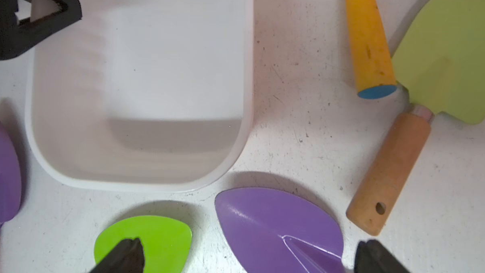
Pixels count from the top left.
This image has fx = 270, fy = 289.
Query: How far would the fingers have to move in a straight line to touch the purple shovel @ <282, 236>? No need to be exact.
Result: Approximately 5 inches.
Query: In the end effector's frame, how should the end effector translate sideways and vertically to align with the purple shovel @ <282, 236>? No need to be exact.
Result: 1 inch right, 4 inches down.
